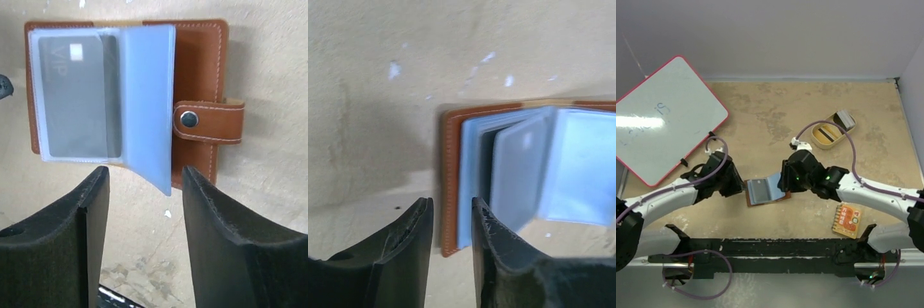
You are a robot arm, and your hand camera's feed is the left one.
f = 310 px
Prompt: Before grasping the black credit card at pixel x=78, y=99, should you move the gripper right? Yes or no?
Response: No.

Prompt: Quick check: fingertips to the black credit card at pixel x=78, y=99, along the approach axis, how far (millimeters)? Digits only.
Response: 81

